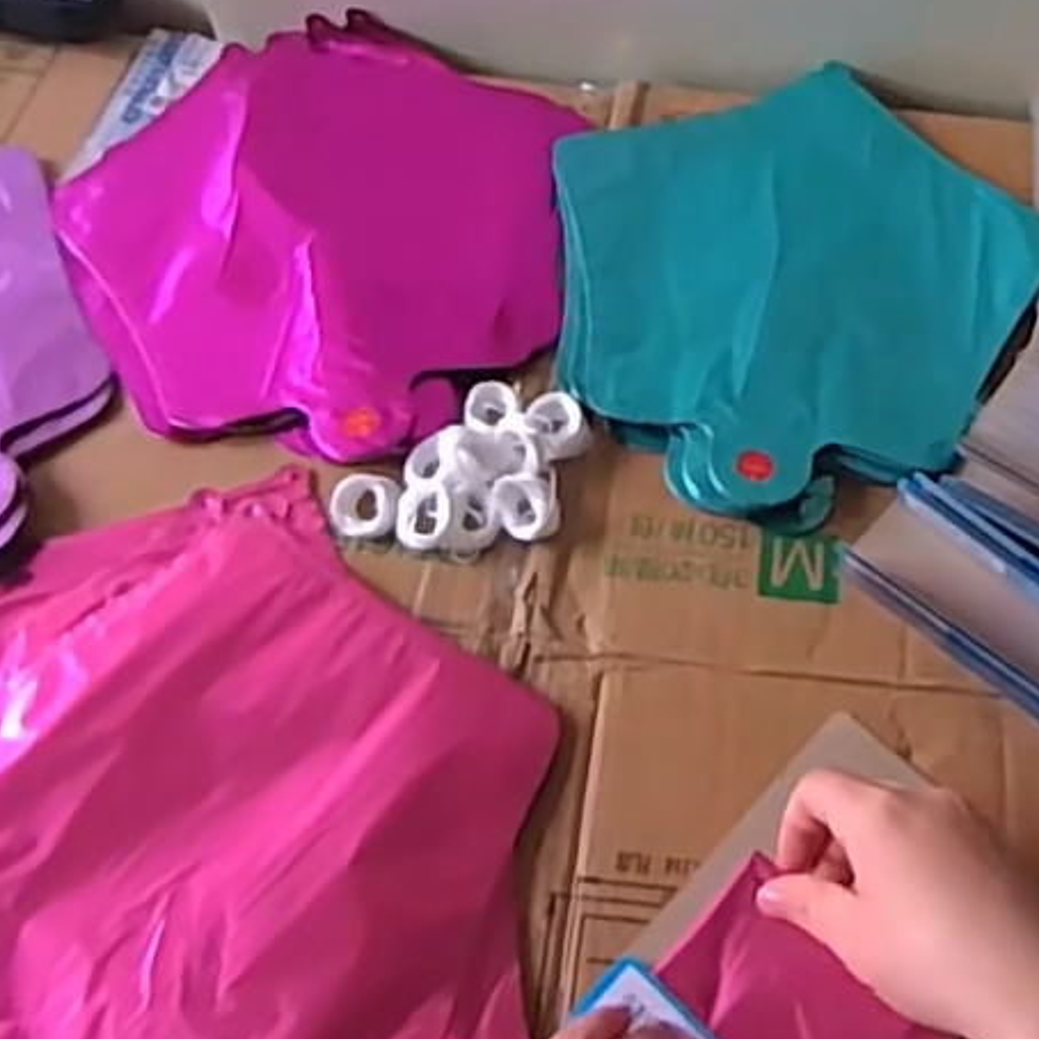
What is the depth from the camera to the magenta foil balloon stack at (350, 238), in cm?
63.6
